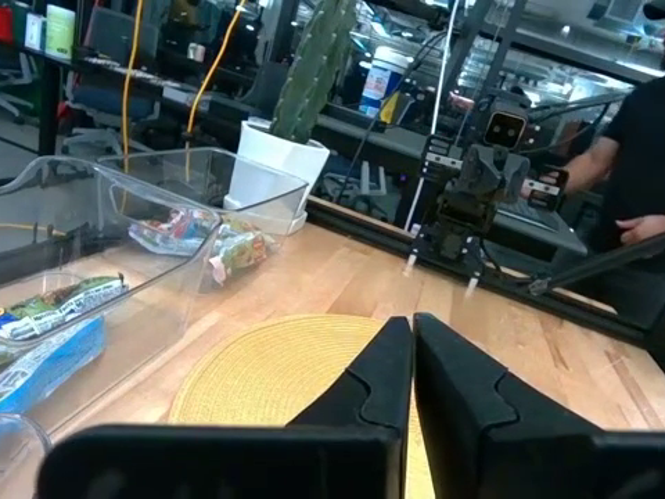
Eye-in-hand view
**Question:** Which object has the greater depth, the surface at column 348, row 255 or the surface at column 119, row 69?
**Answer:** As for the surface at column 348, row 255 and the surface at column 119, row 69, the farther away is the surface at column 119, row 69.

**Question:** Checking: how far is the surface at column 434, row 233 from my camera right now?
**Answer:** The surface at column 434, row 233 appears at a camera distance of 0.78 meters.

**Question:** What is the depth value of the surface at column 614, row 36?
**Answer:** In camera coordinates, the surface at column 614, row 36 has a depth of 3.25 meters.

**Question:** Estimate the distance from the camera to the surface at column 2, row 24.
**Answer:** The surface at column 2, row 24 appears at a camera distance of 2.37 meters.

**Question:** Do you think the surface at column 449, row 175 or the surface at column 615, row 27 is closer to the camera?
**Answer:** Checking the surface at column 449, row 175 against the surface at column 615, row 27, the one with less depth is the surface at column 449, row 175.

